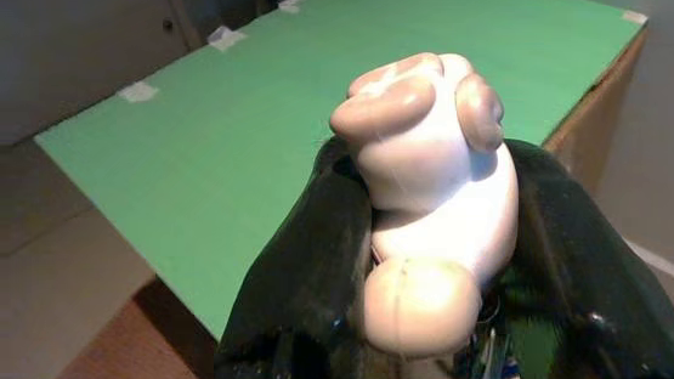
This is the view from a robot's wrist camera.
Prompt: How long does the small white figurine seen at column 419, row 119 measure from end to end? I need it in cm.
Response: 4.3 cm

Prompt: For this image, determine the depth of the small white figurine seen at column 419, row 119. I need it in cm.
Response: 7.0 cm

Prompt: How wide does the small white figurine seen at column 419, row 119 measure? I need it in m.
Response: 0.021 m

